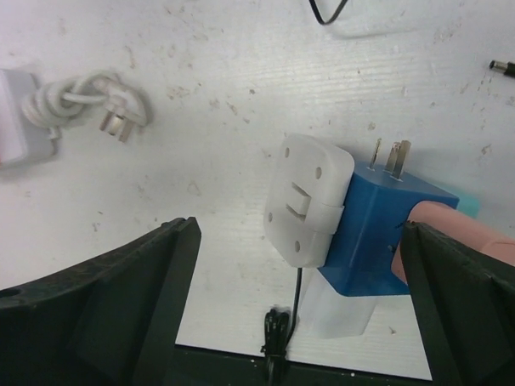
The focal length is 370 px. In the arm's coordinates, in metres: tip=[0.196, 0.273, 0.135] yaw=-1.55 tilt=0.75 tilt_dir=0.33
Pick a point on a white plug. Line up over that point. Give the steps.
White plug: pixel (314, 167)
Where the gripper would land: (317, 208)
Error right in the image ≈ -0.004 m
Error up in the image ≈ 0.019 m
Image right, in the arm's axes = (cos(yaw), sin(yaw)) = (cos(-1.55), sin(-1.55)) = (0.021, -1.000)
Image up, in the arm's axes = (-sin(yaw), cos(yaw)) = (1.000, 0.021)
Move = error right × image right + error up × image up = -0.004 × (0.021, -1.000) + 0.019 × (1.000, 0.021) = (0.019, 0.004) m
New position = tip + move = (0.196, 0.273) + (0.019, 0.004) = (0.215, 0.277) m
Distance to move = √(0.019² + 0.004²) = 0.019 m
Lined up before moving (within 0.02 m)? 0.019 < 0.02, so yes
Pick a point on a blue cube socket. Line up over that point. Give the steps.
Blue cube socket: pixel (382, 196)
Where the gripper would land: (317, 208)
Error right in the image ≈ 0.030 m
Error up in the image ≈ 0.007 m
Image right, in the arm's axes = (cos(yaw), sin(yaw)) = (cos(-1.55), sin(-1.55)) = (0.021, -1.000)
Image up, in the arm's axes = (-sin(yaw), cos(yaw)) = (1.000, 0.021)
Move = error right × image right + error up × image up = 0.030 × (0.021, -1.000) + 0.007 × (1.000, 0.021) = (0.008, -0.030) m
New position = tip + move = (0.196, 0.273) + (0.008, -0.030) = (0.204, 0.243) m
Distance to move = √(0.008² + (-0.030)²) = 0.031 m
Lined up before moving (within 0.02 m)? 0.031 ≥ 0.02, so no
